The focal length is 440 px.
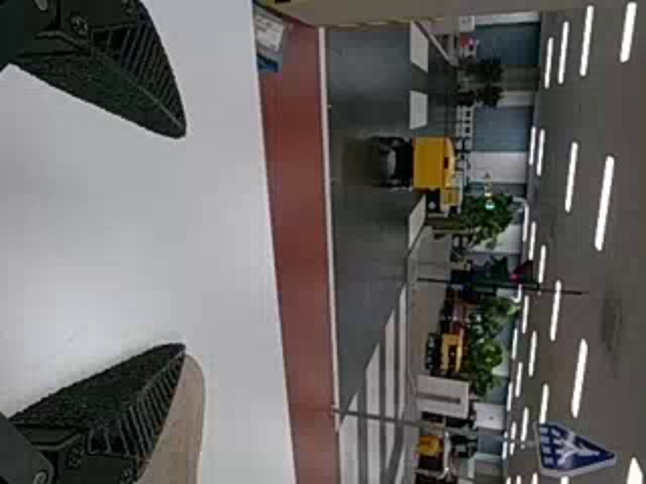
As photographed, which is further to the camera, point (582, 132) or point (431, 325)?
point (431, 325)

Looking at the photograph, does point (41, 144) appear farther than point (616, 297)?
No

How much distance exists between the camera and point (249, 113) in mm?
470

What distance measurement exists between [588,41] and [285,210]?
7209 mm

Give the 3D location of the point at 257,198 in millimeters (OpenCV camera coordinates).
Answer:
(-73, -49, 503)

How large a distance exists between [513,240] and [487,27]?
21.585 ft

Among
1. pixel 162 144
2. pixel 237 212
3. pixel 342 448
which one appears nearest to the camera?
pixel 162 144

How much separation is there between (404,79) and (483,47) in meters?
8.840

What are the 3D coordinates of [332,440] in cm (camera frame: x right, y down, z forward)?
(8.4, 169.6, 372.4)

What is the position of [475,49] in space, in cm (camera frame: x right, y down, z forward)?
(472.9, -597.7, 1313.3)

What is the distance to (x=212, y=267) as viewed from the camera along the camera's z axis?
437 mm

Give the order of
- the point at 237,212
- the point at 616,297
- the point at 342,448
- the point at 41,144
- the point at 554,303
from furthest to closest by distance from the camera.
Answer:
the point at 554,303 > the point at 616,297 > the point at 342,448 > the point at 237,212 > the point at 41,144

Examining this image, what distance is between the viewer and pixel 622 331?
4689mm

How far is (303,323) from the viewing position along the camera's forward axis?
10.049ft

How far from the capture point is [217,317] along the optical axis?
447 millimetres

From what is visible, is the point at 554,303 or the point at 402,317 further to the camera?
the point at 554,303

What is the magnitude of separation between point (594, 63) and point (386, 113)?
163.82 inches

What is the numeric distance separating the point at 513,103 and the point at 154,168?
48.536 feet

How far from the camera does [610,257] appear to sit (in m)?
5.291

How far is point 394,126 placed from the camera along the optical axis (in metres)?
5.462

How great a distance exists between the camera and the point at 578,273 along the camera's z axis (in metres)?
6.858

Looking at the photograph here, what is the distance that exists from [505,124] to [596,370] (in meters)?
9.815

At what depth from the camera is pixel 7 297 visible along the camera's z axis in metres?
0.258
